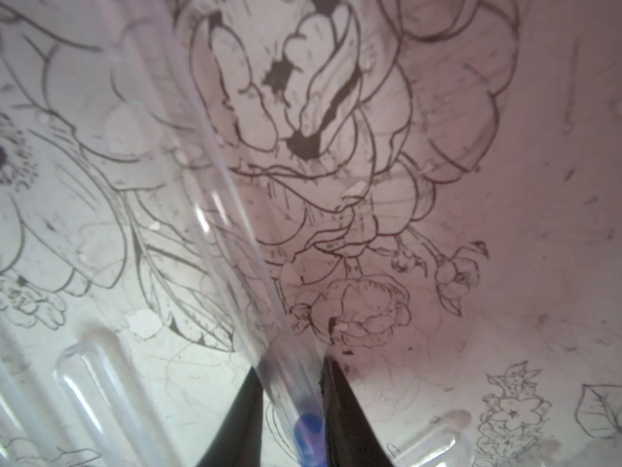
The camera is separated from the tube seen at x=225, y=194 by 7 cm.
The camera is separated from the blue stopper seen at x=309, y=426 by 10 cm.
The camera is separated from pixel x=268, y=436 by 11 cm.
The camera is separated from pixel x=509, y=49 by 6 cm.
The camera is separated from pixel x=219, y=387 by 10 cm.
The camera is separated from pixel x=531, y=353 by 10 cm.
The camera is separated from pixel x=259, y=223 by 7 cm.
